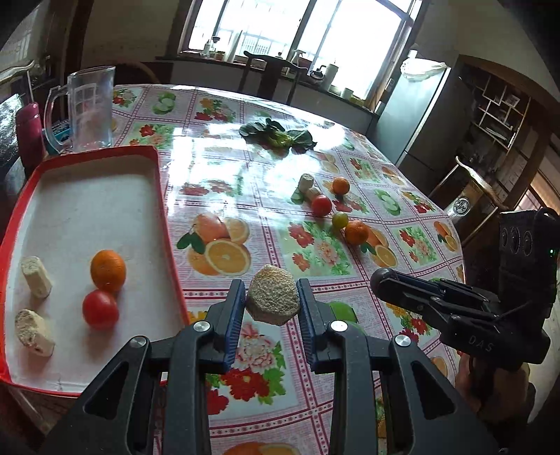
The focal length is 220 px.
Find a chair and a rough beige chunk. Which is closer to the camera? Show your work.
Chair: at (269, 81), depth ≈ 125.9 cm
Rough beige chunk: at (273, 299), depth ≈ 10.5 cm
Compare the depths: 10.5 < 125.9
Closer: rough beige chunk
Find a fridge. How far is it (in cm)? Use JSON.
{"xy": [416, 116], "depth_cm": 116.2}
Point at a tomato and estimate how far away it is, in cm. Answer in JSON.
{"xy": [99, 309], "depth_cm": 11.4}
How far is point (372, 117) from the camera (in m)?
1.620
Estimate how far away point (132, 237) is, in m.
0.193
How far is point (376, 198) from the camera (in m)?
0.432
